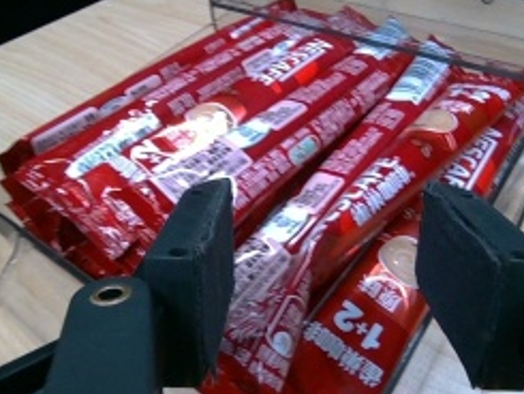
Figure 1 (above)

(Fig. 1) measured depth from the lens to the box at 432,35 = 18 centimetres
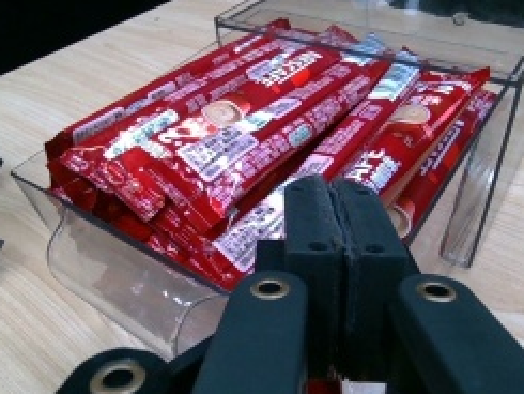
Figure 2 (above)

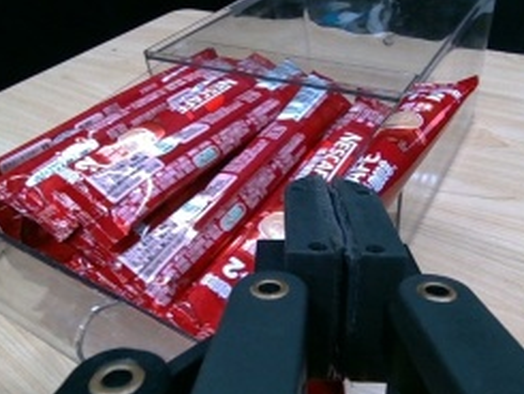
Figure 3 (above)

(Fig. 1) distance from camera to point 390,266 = 12 centimetres
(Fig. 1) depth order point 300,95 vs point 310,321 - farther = point 300,95
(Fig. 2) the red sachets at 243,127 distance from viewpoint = 16 centimetres
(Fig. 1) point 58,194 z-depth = 13 centimetres
